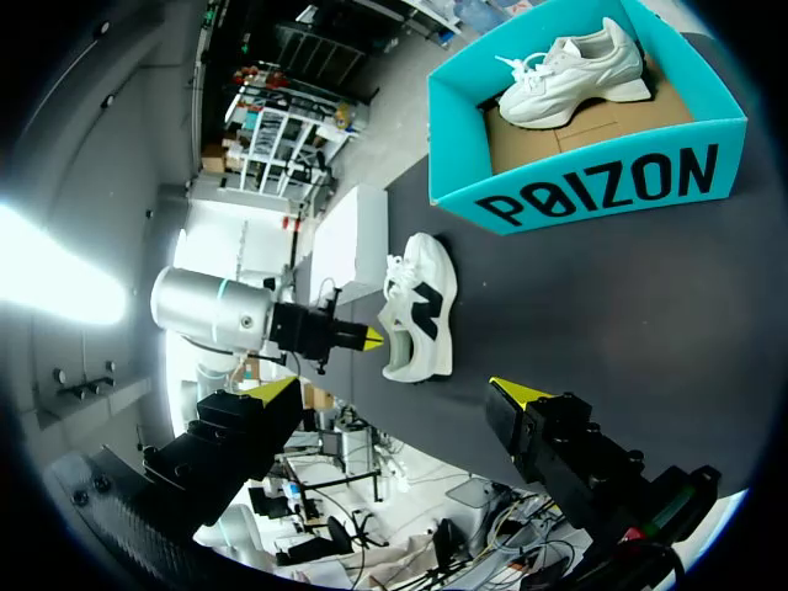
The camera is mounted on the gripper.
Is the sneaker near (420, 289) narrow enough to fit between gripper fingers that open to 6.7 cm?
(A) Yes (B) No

(B)

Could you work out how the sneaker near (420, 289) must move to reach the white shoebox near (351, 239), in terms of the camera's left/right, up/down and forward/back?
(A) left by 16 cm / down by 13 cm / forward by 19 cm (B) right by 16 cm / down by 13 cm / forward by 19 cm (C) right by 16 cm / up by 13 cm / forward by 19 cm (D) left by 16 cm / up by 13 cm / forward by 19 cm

(D)

